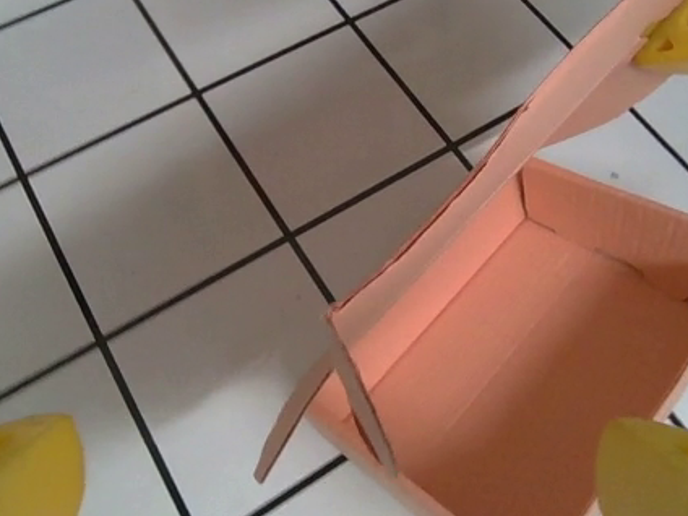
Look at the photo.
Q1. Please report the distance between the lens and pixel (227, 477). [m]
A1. About 0.273 m from the camera.

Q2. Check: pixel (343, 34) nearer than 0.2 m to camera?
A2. no

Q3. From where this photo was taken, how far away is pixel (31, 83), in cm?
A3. Roughly 34.2 cm from the viewpoint.

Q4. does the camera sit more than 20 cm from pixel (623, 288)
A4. yes

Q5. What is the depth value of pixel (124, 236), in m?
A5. 0.312 m.

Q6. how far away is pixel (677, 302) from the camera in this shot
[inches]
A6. 11.8 in or so.

